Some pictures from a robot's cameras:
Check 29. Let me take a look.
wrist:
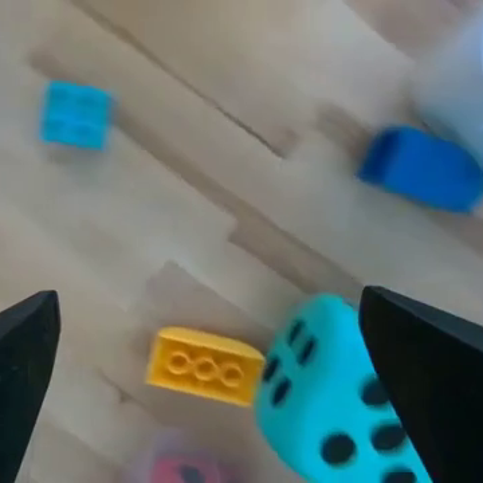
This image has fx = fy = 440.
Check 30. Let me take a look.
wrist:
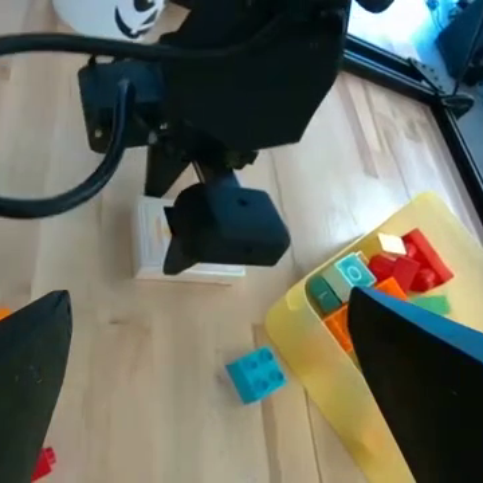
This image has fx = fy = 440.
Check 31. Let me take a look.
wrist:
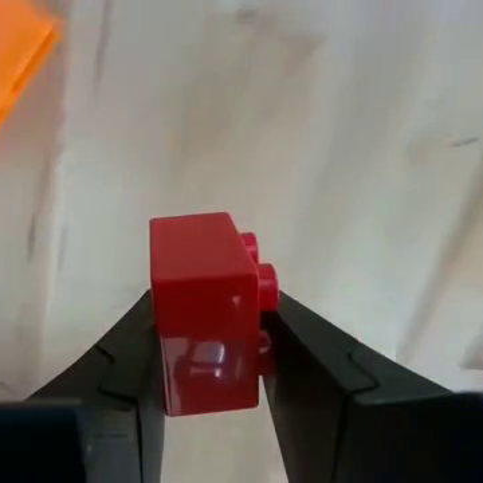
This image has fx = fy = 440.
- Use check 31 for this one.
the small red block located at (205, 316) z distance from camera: 0.080 m.
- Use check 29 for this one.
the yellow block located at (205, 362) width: 0.037 m.
